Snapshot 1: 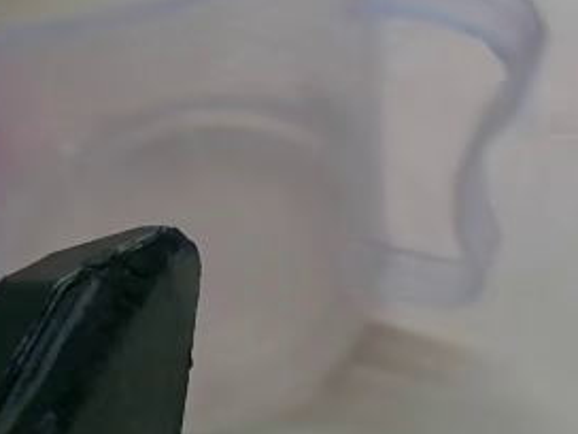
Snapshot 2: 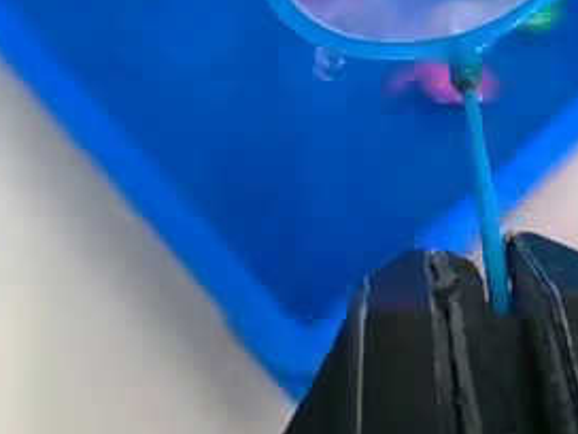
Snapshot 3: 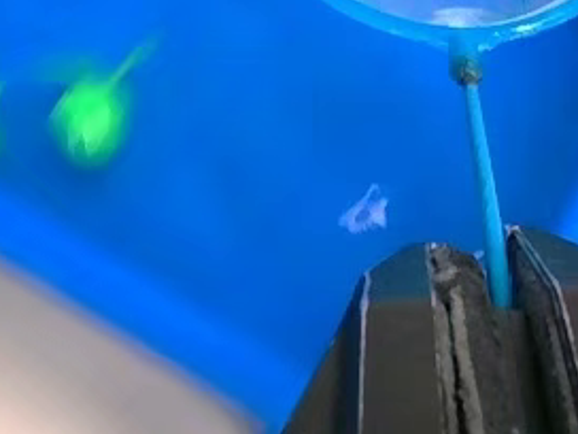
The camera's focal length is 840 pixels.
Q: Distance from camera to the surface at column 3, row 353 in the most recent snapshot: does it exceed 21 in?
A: No
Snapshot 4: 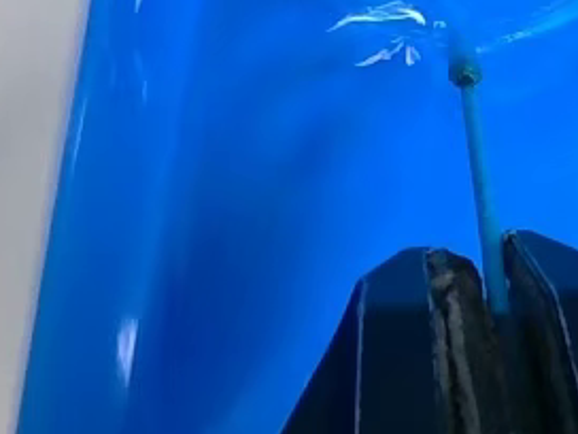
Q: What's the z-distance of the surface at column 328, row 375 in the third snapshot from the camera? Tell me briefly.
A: 2.7 in or so.
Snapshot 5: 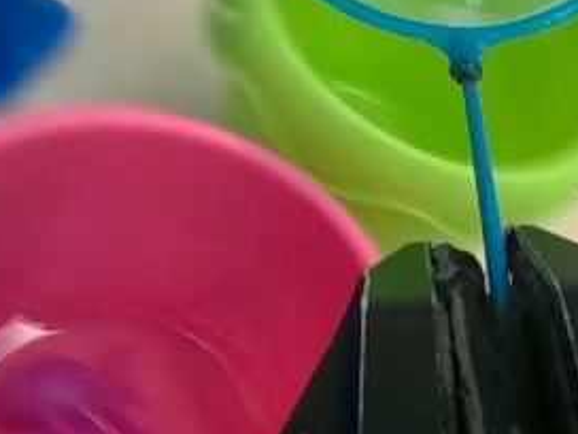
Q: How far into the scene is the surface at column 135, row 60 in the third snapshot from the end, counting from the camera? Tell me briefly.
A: 9.9 in.
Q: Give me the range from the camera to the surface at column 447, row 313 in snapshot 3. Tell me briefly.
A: Depth: 2.9 in.
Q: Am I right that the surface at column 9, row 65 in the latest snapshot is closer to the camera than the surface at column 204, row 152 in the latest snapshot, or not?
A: No
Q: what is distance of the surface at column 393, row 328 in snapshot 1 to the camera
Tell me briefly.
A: 6.7 in or so.
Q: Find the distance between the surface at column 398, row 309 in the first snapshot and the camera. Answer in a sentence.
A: I'd estimate 6.8 in.
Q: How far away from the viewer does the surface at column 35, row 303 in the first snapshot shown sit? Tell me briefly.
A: Around 2.8 in.
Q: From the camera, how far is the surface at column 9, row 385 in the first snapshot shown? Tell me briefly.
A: Roughly 2.5 in from the viewpoint.
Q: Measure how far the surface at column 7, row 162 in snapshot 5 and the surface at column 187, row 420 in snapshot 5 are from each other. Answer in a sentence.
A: I'd say 3.2 in.
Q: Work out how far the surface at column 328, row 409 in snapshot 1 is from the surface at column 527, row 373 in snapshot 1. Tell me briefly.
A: Straight line: 1.6 in.
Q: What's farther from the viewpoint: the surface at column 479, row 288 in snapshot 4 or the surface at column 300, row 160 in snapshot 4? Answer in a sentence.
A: The surface at column 300, row 160 in snapshot 4 is further.
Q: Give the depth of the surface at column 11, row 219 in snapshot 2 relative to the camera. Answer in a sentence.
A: The depth is 11.3 in.
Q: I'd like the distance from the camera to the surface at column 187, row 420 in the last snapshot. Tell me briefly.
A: Approximately 8.8 in.
